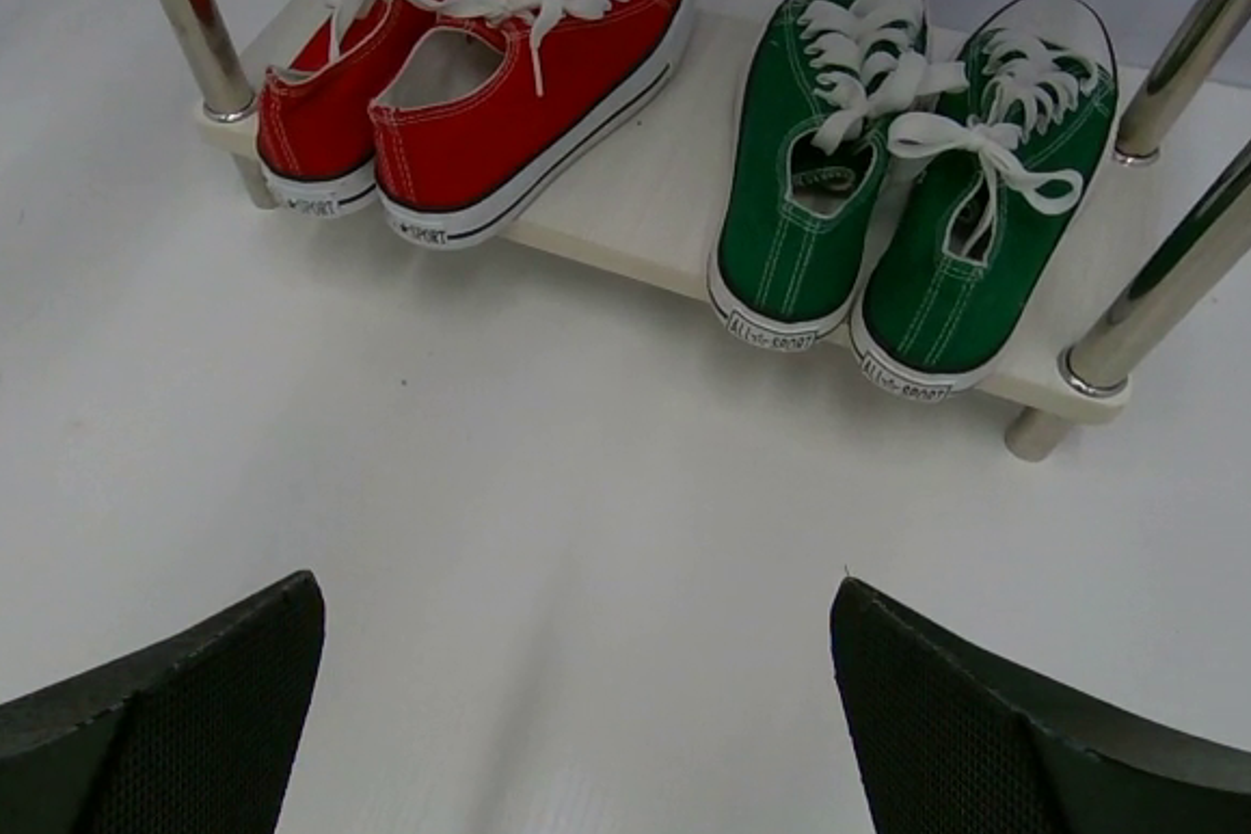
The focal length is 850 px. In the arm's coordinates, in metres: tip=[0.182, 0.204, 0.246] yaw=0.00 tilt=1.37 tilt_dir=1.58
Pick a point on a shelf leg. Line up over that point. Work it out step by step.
Shelf leg: at (1206, 46)
Where the gripper would land: (596, 800)
Error right in the image ≈ 0.285 m
Error up in the image ≈ 0.316 m
Image right, in the arm's axes = (cos(yaw), sin(yaw)) = (cos(0.00), sin(0.00)) = (1.000, 0.000)
Image up, in the arm's axes = (-sin(yaw), cos(yaw)) = (0.000, 1.000)
Move = error right * image right + error up * image up = 0.285 * (1.000, 0.000) + 0.316 * (0.000, 1.000) = (0.285, 0.316) m
Goal = tip + move = (0.182, 0.204) + (0.285, 0.316) = (0.467, 0.520) m
Length of the move = sqrt(0.285^2 + 0.316^2) = 0.426 m
Lined up already (within 0.02 m)? 0.426 >= 0.02, so no
